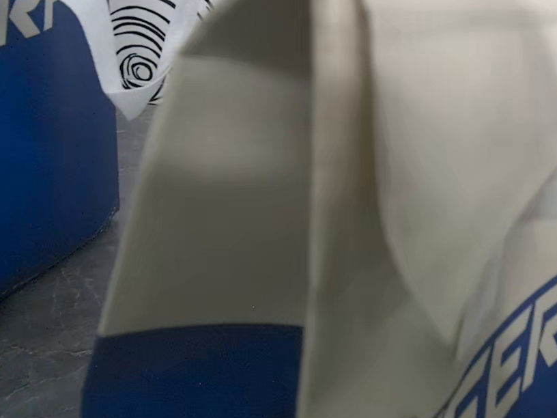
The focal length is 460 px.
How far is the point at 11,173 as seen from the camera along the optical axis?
26.8 centimetres

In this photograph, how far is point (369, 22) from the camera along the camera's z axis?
0.154 feet

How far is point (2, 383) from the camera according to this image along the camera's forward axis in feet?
0.98

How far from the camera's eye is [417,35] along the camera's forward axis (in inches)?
1.96

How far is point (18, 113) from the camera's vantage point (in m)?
0.26

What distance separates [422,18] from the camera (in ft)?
0.16

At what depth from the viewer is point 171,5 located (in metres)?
0.53

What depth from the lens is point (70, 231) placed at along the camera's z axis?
33.7 cm
